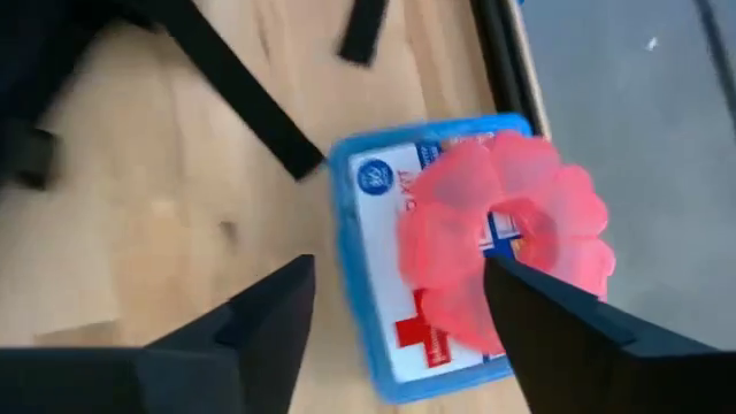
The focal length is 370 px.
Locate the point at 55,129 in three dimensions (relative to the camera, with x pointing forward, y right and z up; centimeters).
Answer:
(22.1, -18.7, 4.7)

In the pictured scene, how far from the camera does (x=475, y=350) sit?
190mm

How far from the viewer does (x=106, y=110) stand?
22.7 cm

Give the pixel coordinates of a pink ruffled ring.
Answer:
(499, 235)

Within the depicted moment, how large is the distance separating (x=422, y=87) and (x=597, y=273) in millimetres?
162

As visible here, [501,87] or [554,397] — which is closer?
[554,397]

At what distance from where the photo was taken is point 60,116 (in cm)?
22.2

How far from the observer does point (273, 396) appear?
7.3 centimetres

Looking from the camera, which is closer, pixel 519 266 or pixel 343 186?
pixel 519 266

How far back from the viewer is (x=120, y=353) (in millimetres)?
35

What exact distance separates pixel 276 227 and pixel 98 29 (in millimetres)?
165

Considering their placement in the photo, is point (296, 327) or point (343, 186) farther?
point (343, 186)

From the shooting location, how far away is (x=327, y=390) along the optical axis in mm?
232

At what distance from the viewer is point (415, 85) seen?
26.5 centimetres

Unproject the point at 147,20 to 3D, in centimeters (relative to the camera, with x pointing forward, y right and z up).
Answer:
(23.4, -14.0, 12.0)

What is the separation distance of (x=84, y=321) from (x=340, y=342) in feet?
0.489

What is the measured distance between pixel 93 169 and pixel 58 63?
0.064 m

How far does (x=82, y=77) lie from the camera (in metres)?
0.227
